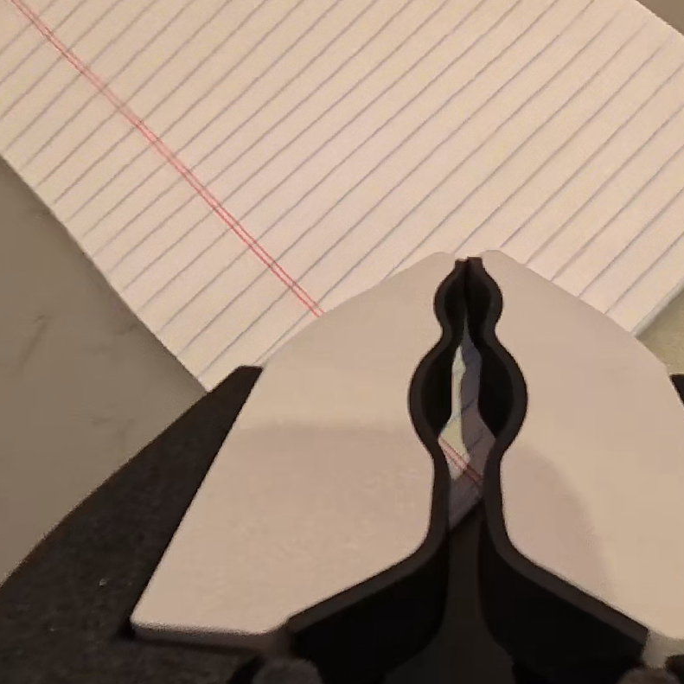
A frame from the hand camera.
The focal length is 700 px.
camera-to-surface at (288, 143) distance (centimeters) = 16.5
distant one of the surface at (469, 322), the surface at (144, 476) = surface at (469, 322)
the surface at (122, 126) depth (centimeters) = 17.9
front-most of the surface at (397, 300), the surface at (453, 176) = surface at (397, 300)
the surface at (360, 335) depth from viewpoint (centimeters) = 10.4
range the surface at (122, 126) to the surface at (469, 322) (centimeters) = 10.2
